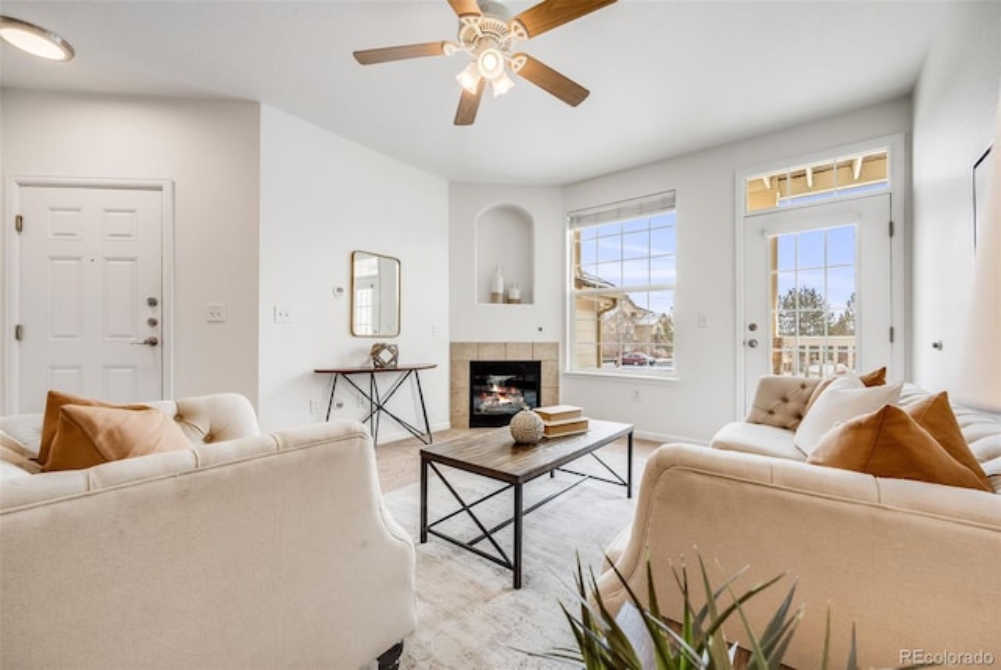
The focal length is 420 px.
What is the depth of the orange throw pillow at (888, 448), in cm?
83.8
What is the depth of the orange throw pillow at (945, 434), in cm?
93.3
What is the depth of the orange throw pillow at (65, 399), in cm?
99.1
